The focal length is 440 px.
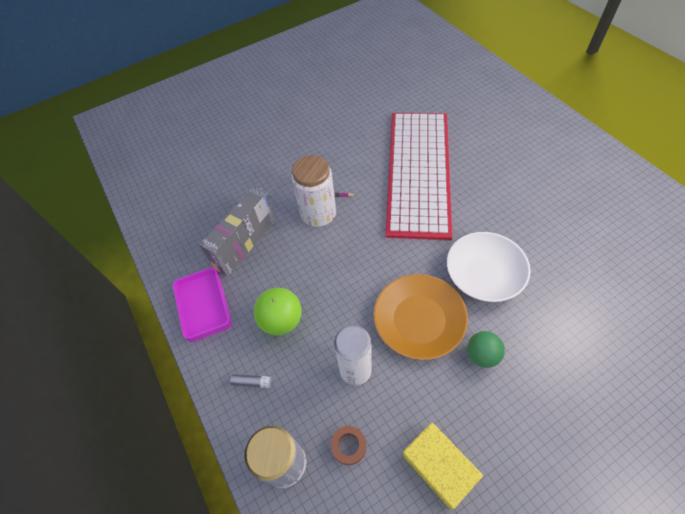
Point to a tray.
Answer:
(201, 305)

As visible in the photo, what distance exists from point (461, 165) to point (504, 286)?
308 millimetres

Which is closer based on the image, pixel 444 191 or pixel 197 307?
pixel 197 307

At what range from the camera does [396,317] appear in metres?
0.786

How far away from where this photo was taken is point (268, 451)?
0.570 metres

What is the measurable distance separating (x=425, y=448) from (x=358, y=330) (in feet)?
0.651

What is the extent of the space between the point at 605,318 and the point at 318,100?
80.2 centimetres

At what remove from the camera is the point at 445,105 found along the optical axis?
1078 millimetres

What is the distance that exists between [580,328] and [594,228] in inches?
8.86

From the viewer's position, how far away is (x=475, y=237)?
0.836 metres

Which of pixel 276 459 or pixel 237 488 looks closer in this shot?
pixel 276 459

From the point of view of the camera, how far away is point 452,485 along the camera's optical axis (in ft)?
2.014

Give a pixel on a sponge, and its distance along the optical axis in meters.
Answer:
[442,466], 0.627 meters

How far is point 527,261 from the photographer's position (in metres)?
0.792

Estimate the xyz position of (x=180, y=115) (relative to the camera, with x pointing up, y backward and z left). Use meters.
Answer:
(0.361, -1.122, 0.413)

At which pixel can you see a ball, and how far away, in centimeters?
(485, 349), 69.1 centimeters

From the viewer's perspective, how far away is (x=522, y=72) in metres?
2.327

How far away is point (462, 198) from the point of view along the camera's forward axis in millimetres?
923

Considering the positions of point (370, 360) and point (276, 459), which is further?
point (370, 360)

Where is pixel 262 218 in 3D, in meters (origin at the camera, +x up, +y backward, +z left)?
(0.076, -0.874, 0.159)

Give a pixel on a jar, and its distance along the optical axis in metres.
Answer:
(314, 190), 0.807 metres
